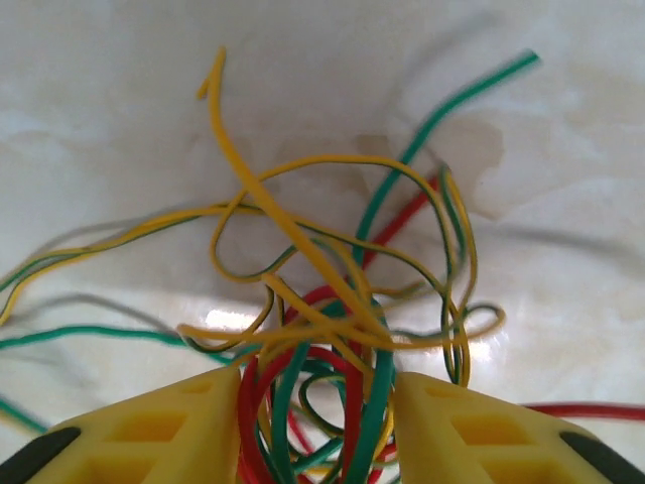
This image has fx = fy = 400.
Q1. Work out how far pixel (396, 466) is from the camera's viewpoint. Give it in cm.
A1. 13.8 cm

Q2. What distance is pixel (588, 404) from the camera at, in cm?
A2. 13.1 cm

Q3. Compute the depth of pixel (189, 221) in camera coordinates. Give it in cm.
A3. 11.1 cm

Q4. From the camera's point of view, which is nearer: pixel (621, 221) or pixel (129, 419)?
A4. pixel (129, 419)

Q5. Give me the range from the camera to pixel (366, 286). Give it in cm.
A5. 11.1 cm

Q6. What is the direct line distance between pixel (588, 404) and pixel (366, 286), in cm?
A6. 8.9 cm

